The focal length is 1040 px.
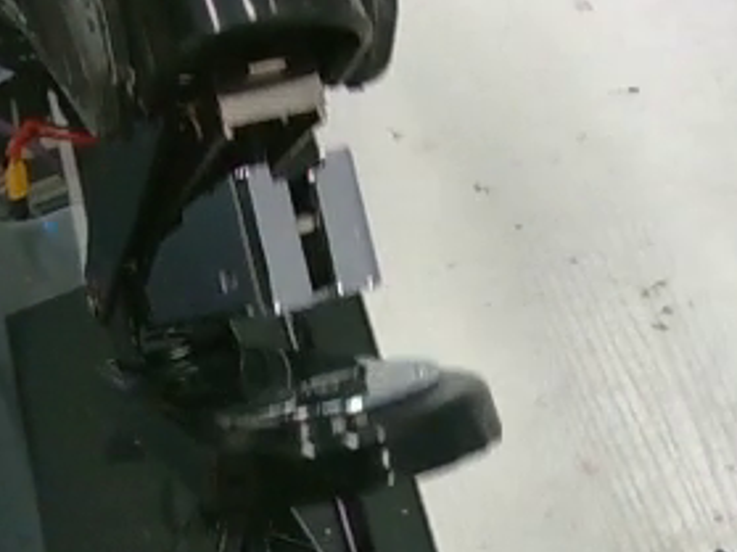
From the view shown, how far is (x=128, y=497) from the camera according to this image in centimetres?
44.9

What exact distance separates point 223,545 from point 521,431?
32.3 cm

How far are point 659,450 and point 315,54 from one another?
0.33 meters

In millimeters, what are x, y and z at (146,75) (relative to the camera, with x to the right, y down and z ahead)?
(-25, -23, 119)

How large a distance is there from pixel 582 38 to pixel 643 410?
0.18m

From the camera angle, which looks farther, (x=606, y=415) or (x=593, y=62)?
(x=593, y=62)

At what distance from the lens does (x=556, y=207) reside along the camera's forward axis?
1.546ft

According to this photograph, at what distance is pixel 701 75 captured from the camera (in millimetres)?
485

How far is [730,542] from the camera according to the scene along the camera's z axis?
0.40 meters

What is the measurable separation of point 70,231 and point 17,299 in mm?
44

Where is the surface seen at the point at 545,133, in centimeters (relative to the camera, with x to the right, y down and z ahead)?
(7.9, -6.3, 48.8)

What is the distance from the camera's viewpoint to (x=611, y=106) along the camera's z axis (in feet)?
1.60

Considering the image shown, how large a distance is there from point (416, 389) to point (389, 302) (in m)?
0.34

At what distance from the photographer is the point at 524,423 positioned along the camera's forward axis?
0.43 meters

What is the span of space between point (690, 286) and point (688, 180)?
0.05 meters

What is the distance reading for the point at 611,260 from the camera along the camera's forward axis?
456 millimetres

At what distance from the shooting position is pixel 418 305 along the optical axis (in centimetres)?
46.4

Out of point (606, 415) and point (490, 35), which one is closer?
point (606, 415)

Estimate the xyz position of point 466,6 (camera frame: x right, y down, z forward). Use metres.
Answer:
(0.046, -0.129, 0.525)

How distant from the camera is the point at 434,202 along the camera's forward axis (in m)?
0.48
